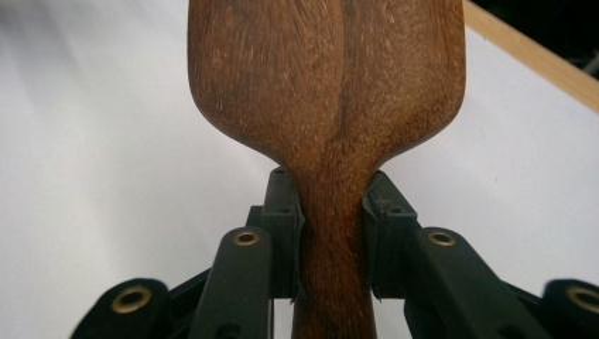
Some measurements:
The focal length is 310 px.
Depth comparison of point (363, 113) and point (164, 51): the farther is point (164, 51).
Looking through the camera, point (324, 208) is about 9 centimetres away.
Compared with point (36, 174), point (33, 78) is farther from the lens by 5 centimetres.
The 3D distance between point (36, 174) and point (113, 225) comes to 7 centimetres.
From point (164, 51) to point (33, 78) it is 11 centimetres.
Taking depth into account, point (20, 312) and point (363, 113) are 21 centimetres apart.
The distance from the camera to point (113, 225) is 19 centimetres.
